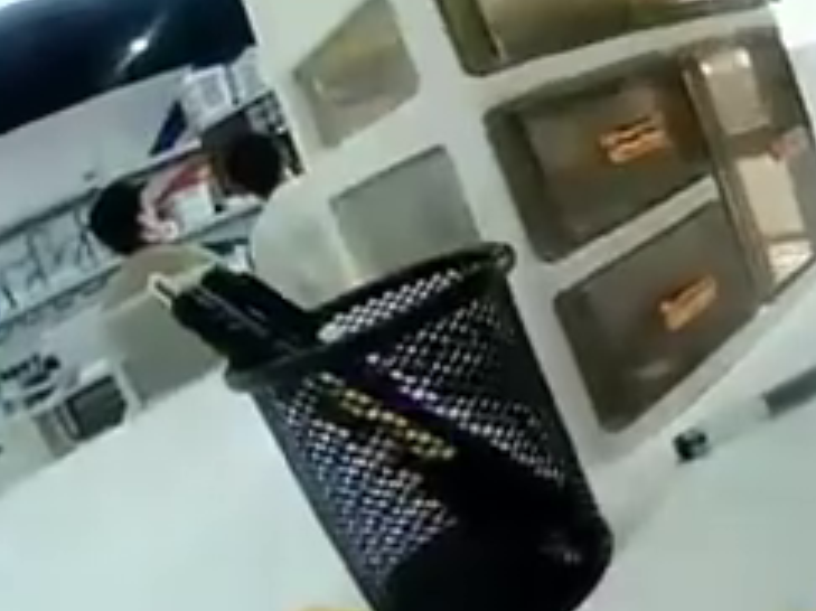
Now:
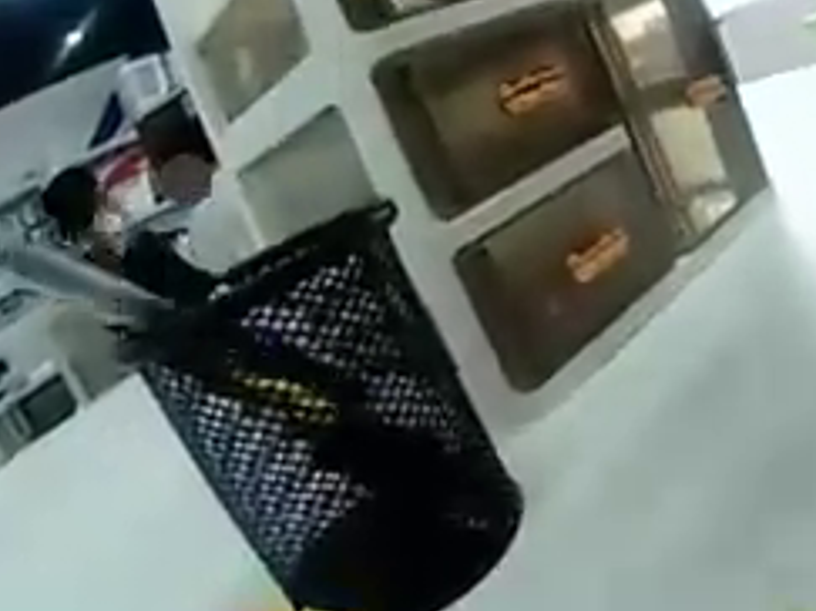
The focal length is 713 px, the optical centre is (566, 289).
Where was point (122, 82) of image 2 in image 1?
[186, 91]
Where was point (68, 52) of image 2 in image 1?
[133, 58]
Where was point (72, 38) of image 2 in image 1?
[137, 45]
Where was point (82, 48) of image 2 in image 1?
[147, 55]
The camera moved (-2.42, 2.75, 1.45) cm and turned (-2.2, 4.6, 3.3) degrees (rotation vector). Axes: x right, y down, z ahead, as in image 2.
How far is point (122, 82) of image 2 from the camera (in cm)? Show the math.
Same point in image 1: (186, 91)
Lens distortion: too large to triangulate
Depth by eye: about 394.9 cm
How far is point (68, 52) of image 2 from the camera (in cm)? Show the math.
Same point in image 1: (133, 58)
Lens distortion: too large to triangulate
Depth by eye: about 365.5 cm
